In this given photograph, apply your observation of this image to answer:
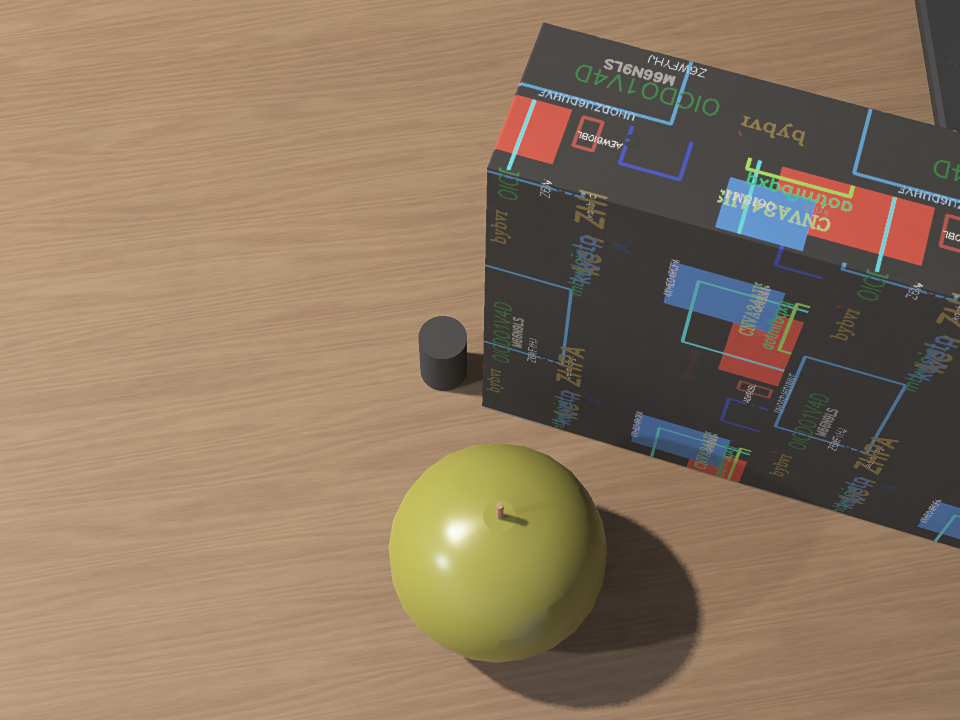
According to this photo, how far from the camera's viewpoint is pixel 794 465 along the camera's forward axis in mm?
585

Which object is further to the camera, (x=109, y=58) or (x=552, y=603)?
(x=109, y=58)

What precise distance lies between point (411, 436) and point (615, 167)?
0.608ft

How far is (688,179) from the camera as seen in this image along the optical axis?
1.551 ft

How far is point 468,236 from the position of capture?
664mm

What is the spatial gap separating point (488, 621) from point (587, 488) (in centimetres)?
9.9

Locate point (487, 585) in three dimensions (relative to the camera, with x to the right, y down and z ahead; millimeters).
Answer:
(2, 75, 527)

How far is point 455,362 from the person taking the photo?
24.07 inches

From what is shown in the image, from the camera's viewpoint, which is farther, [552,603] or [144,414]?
[144,414]

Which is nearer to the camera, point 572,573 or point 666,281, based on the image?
point 666,281

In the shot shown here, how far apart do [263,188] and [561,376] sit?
0.565 ft

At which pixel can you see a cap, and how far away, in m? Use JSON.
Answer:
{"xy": [443, 353], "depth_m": 0.607}

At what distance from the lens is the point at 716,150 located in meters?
0.477

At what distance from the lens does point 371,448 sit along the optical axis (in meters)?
0.620

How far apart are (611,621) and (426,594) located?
8.8 centimetres

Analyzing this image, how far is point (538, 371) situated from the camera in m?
0.585

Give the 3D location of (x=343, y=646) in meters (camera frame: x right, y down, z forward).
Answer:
(-0.051, 0.106, 0.585)

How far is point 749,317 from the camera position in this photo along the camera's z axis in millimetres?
503
